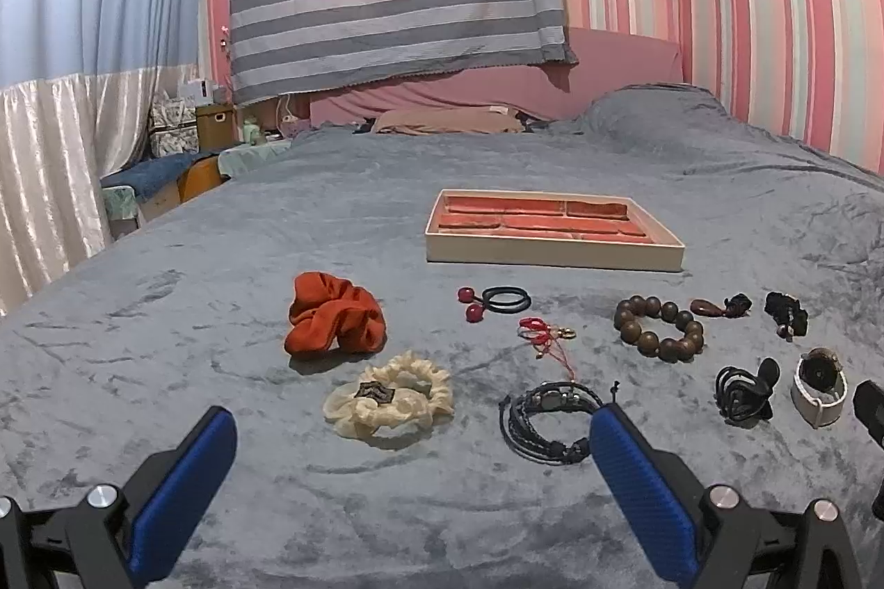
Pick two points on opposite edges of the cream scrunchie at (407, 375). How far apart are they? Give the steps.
Real span: about 9.0 cm
Opposite edges: (322, 407), (449, 382)
Span in pixels = sqrt((449 - 322)^2 + (407 - 382)^2) = 129 px
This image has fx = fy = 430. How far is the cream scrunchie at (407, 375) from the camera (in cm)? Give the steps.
Depth = focal length * real span / span in pixels = 430 * 9.0 / 129 = 30.0 cm
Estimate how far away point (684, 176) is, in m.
0.899
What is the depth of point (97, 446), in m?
0.230
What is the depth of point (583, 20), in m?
1.849
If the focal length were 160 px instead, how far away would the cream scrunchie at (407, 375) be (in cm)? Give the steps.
Depth = focal length * real span / span in pixels = 160 * 9.0 / 129 = 11.2 cm
